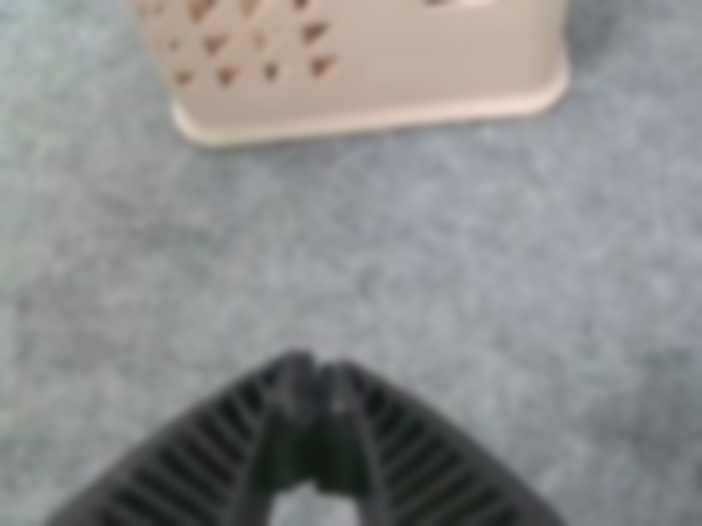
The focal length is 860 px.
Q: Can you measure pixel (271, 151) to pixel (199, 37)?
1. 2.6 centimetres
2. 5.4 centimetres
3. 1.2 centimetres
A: 2
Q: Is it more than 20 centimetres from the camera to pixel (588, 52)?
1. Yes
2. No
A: 1
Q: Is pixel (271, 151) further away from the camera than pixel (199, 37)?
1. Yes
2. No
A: 1
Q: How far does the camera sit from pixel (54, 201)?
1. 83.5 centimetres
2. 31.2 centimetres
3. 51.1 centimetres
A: 2
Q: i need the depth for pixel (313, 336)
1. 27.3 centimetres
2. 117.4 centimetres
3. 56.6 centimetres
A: 1
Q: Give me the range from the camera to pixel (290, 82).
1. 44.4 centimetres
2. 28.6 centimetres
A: 2
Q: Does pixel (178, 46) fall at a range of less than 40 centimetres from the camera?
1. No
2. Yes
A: 2
